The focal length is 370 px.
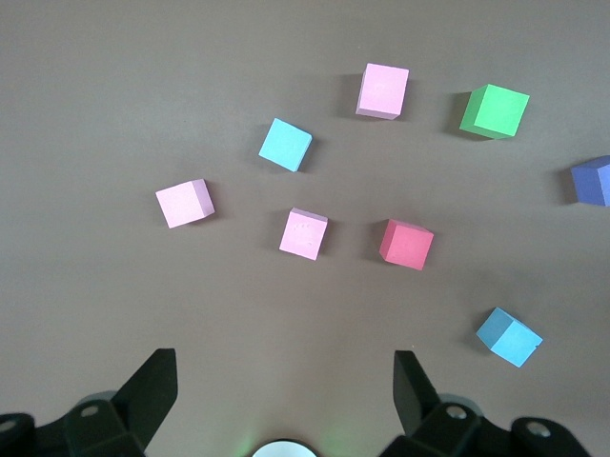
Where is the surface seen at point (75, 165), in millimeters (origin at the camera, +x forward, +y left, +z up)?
(628, 398, 116)

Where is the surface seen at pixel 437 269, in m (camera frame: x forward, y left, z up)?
(0.635, -0.224, -0.064)

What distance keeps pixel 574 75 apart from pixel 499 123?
0.541ft

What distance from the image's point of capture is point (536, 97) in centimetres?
57.6

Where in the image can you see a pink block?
[185,202]

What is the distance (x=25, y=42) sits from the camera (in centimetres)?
59.4

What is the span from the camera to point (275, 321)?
665mm

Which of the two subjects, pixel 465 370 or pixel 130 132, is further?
pixel 465 370

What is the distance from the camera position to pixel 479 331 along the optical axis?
64.5cm

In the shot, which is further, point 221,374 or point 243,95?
point 221,374

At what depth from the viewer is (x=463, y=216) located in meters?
0.616

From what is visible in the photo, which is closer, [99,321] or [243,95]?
[243,95]

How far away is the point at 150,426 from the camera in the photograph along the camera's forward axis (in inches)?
4.97

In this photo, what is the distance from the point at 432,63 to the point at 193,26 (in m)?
0.380

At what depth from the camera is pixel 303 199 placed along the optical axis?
62.2 cm

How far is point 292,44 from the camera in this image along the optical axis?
576 millimetres

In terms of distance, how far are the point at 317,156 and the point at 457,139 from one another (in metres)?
0.226
